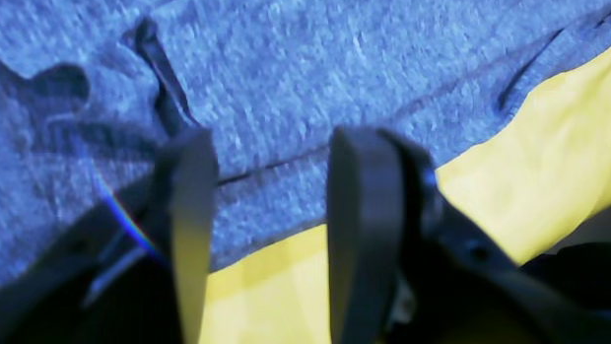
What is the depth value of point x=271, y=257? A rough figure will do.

195 millimetres

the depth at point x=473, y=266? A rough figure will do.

79 millimetres

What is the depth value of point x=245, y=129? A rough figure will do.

181 millimetres

